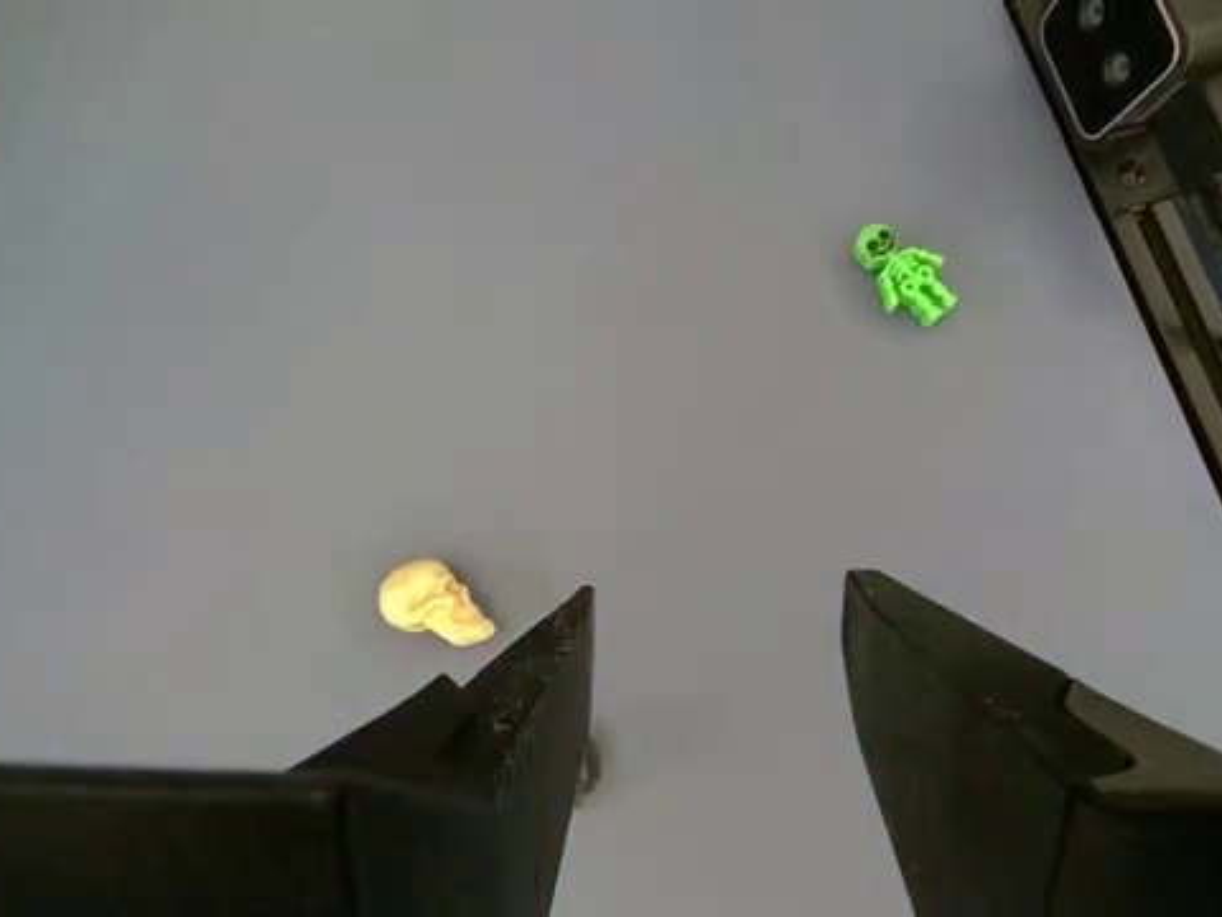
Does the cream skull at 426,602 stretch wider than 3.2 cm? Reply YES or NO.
NO

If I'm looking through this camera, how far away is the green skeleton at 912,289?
Approximately 24.0 cm

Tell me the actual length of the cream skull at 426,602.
Approximately 2.8 cm

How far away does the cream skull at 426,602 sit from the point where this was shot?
Approximately 23.0 cm

